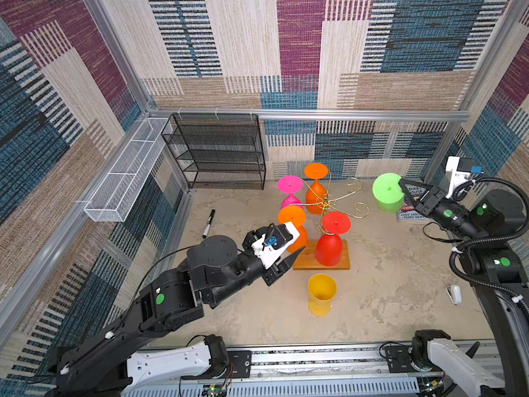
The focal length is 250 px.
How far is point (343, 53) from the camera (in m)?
0.823
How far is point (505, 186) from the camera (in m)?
0.798
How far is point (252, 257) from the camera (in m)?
0.453
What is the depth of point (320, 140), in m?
1.108
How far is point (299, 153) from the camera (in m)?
1.156
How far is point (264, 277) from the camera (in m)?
0.490
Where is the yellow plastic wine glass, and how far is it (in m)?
(322, 288), 0.793 m
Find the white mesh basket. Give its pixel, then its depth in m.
(122, 184), 0.752 m
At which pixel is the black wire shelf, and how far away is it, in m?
(211, 151), 1.129 m
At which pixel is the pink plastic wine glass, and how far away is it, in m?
(290, 185), 0.754 m
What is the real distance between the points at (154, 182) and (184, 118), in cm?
28.6
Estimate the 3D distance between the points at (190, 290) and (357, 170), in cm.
101.3
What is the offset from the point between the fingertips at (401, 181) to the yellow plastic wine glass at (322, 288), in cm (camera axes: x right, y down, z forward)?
-16.8, 31.9, 19.6
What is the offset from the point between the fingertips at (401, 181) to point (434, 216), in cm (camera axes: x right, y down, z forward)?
4.6, 8.2, -5.9
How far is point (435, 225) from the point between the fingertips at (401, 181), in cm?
12.4
